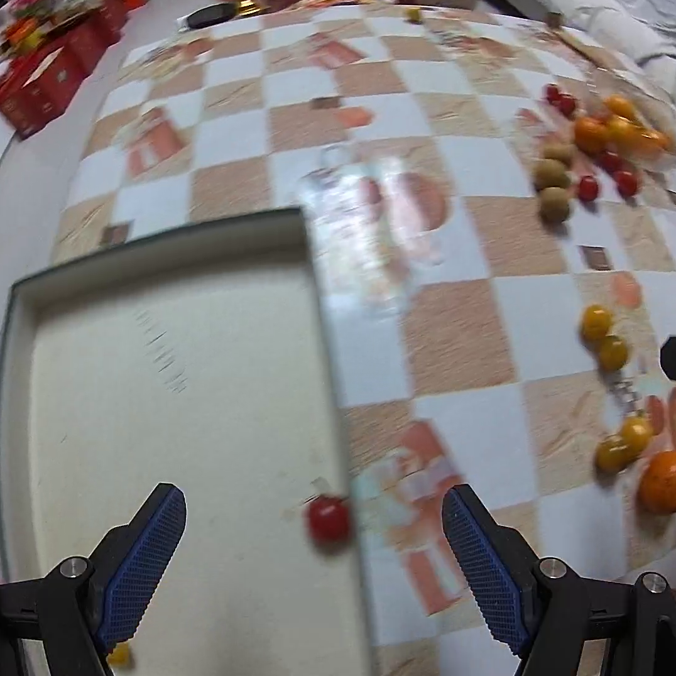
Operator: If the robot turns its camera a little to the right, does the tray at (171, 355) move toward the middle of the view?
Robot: no
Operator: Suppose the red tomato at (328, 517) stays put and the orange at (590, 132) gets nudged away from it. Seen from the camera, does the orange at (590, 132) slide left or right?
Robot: right
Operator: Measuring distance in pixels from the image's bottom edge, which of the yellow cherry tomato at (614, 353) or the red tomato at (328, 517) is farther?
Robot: the yellow cherry tomato
